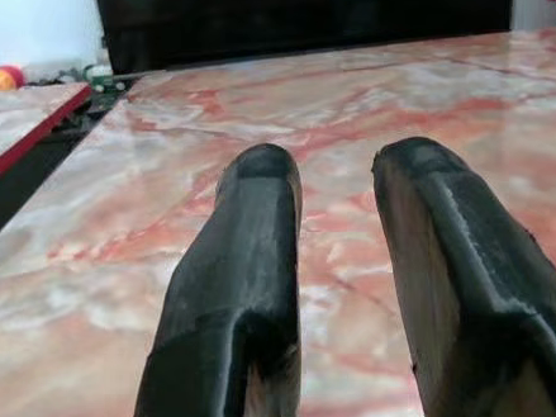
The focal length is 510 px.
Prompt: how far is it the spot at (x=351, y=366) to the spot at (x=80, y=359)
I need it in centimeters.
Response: I'd say 14.7 cm.

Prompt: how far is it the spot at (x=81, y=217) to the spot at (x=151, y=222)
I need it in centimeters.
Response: I'd say 6.7 cm.

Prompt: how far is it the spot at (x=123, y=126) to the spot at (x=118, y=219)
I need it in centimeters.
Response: I'd say 26.1 cm.

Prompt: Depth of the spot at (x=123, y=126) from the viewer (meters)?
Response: It's roughly 0.648 m from the lens.

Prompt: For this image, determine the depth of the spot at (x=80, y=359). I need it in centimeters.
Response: Its depth is about 28.6 cm.

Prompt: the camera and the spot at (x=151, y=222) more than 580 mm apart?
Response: No

